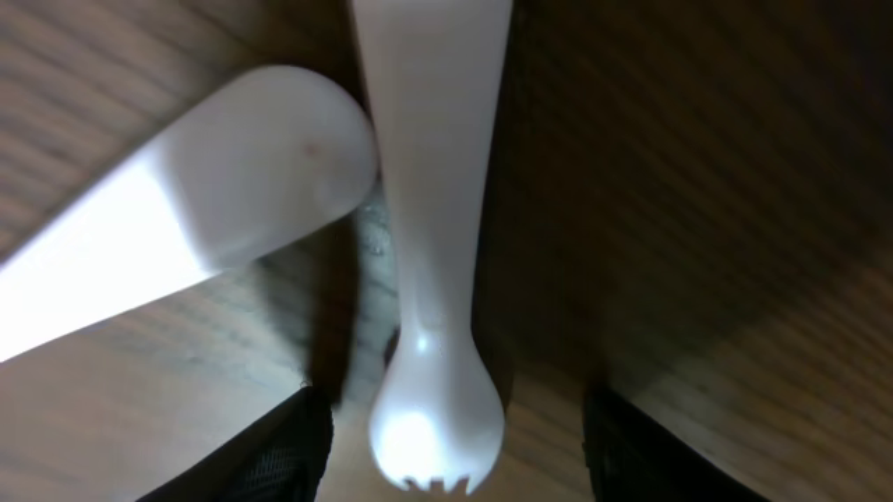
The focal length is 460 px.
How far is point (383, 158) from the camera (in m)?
0.07
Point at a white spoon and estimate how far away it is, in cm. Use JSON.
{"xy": [256, 169], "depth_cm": 6.7}
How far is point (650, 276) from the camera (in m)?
0.08
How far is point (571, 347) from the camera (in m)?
0.09
